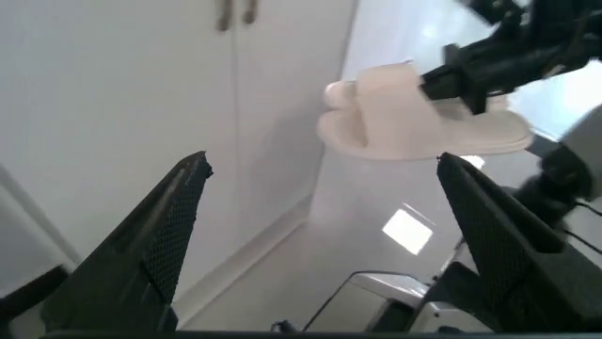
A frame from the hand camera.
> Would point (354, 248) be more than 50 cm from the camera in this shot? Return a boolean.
true
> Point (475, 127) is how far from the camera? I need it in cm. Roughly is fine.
around 38 cm
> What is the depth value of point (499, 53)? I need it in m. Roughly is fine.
around 0.36 m
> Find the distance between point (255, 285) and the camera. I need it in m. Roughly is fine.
around 0.79 m
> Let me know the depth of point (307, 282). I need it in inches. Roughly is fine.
around 32 in
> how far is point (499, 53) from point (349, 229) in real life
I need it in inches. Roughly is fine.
around 26 in
